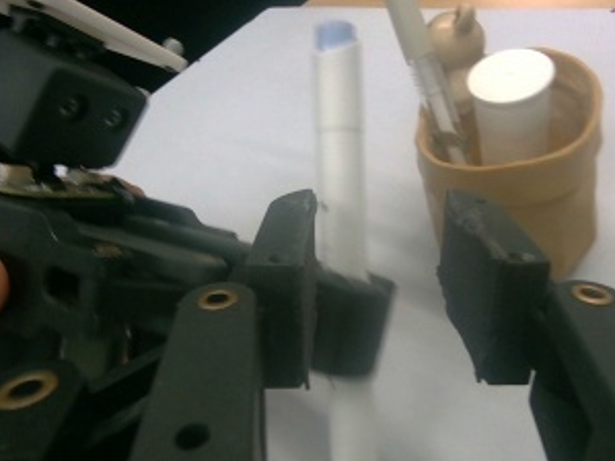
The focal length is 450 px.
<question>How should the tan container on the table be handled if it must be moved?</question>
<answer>It should be kept upright and moved slowly so that its contents do not spill out.</answer>
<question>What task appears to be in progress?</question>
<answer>Handling a white pen-like object with robotic grippers</answer>
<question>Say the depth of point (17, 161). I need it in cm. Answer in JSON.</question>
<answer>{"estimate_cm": 13.3}</answer>
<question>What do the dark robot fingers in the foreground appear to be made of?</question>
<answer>Black plastic, possibly 3D-printed</answer>
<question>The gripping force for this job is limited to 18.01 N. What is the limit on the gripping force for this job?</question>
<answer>The gripping force is limited to 18.01 N.</answer>
